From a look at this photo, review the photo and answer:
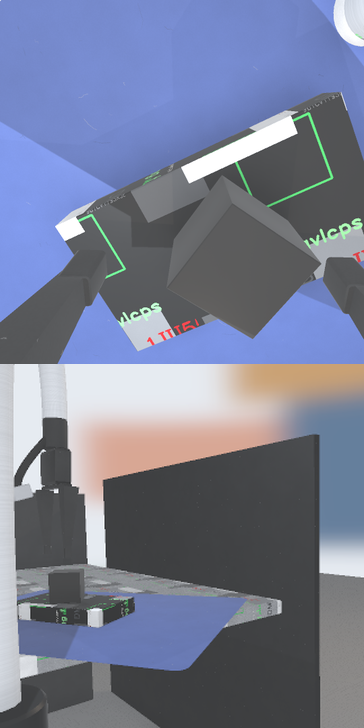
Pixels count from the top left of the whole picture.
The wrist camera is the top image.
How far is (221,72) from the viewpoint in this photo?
0.21m

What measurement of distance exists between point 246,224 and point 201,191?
62 mm

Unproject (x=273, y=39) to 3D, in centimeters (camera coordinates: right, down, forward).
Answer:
(6.4, -9.9, 20.0)

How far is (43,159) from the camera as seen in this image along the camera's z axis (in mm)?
230

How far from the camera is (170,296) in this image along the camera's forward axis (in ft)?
0.73

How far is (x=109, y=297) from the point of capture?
0.23 metres

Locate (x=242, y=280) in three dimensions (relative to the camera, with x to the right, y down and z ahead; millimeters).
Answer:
(32, 51, 151)

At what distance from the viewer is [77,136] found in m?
0.23

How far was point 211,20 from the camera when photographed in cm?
19.9

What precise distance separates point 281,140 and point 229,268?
9.1cm

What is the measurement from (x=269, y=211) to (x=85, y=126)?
0.15 metres

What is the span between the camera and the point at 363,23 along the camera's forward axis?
6.64 inches

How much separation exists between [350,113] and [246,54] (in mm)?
89

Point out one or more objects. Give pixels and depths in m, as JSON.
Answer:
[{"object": "cube", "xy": [238, 259], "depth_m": 0.148}, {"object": "box", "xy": [265, 164], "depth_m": 0.193}]

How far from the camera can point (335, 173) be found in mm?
192
